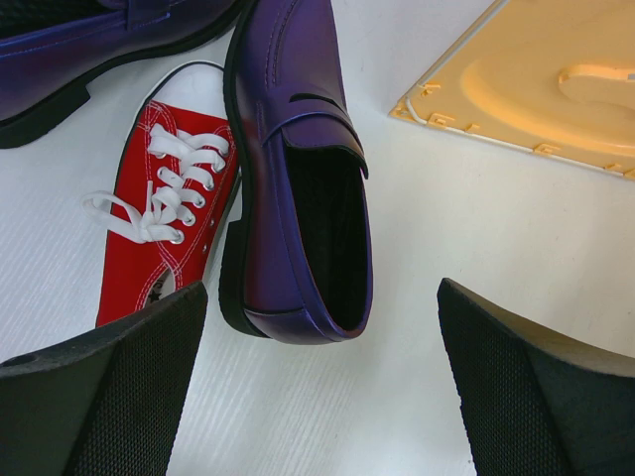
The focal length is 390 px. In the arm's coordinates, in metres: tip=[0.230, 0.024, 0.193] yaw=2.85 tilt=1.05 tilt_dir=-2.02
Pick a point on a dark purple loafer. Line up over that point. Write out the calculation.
Dark purple loafer: at (296, 275)
Where the gripper would land: (283, 292)
Offset right in the picture ~ 0.006 m
Offset up in the picture ~ 0.010 m
Picture right, in the arm's axes = (cos(yaw), sin(yaw)) = (cos(2.85), sin(2.85)) = (-0.958, 0.287)
Picture up, in the arm's axes = (-sin(yaw), cos(yaw)) = (-0.287, -0.958)
Move = offset right * picture right + offset up * picture up = 0.006 * (-0.958, 0.287) + 0.010 * (-0.287, -0.958) = (-0.009, -0.008) m
Target = tip + move = (0.230, 0.024) + (-0.009, -0.008) = (0.221, 0.016) m
Length of the move = sqrt((-0.009)**2 + (-0.008)**2) = 0.012 m
Lined up already (within 0.02 m)? 0.012 < 0.02, so yes
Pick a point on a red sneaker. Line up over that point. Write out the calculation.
Red sneaker: at (180, 163)
Where the gripper would land: (283, 292)
Offset right in the picture ~ -0.067 m
Offset up in the picture ~ 0.094 m
Picture right, in the arm's axes = (cos(yaw), sin(yaw)) = (cos(2.85), sin(2.85)) = (-0.958, 0.287)
Picture up, in the arm's axes = (-sin(yaw), cos(yaw)) = (-0.287, -0.958)
Move = offset right * picture right + offset up * picture up = -0.067 * (-0.958, 0.287) + 0.094 * (-0.287, -0.958) = (0.037, -0.109) m
Target = tip + move = (0.230, 0.024) + (0.037, -0.109) = (0.267, -0.085) m
Length of the move = sqrt(0.037**2 + (-0.109)**2) = 0.115 m
Lined up already (within 0.02 m)? 0.115 >= 0.02, so no
